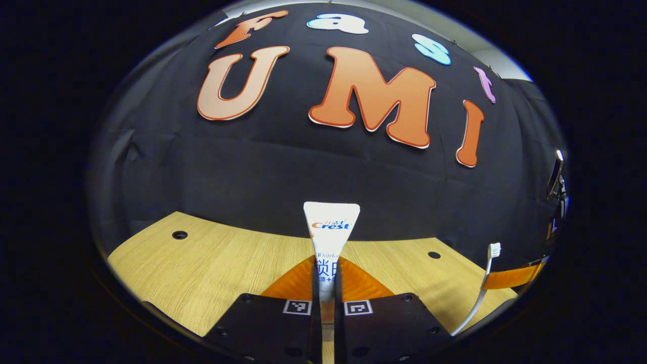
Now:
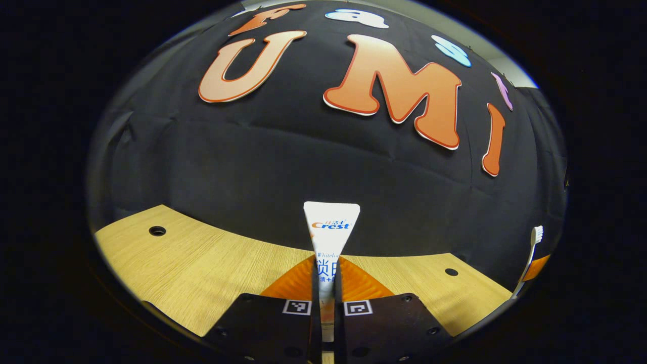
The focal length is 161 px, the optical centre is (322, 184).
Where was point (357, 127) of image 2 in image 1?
[338, 137]
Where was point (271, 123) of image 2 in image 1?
[268, 138]
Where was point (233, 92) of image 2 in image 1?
[231, 111]
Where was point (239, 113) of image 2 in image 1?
[239, 130]
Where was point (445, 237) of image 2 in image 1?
[427, 224]
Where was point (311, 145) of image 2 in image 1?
[302, 155]
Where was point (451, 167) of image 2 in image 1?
[424, 163]
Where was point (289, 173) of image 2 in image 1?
[287, 178]
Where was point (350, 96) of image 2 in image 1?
[330, 112]
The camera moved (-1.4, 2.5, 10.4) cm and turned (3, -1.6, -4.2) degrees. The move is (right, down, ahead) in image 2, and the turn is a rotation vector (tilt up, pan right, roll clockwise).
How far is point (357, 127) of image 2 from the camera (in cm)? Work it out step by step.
Match in image 1: (338, 137)
Lens distortion: too large to triangulate
Estimated depth ≈ 35.4 cm
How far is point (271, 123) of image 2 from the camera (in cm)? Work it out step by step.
Match in image 1: (268, 138)
Lens distortion: too large to triangulate
Estimated depth ≈ 35.4 cm
